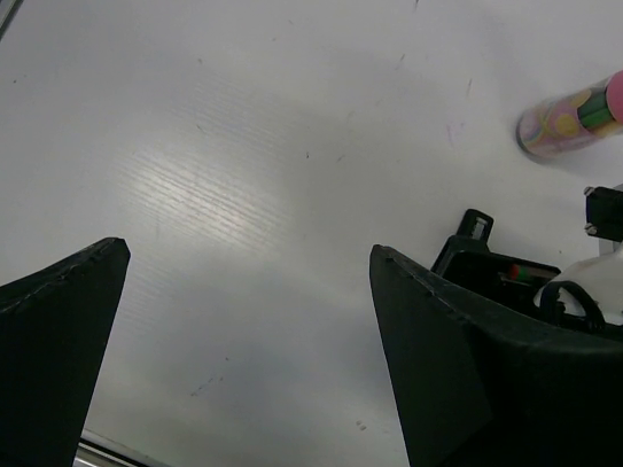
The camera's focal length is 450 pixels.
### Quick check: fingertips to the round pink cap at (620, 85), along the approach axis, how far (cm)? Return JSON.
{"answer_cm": 15.8}

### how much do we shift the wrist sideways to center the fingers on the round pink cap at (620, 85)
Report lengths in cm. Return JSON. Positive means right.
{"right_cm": 23.2}

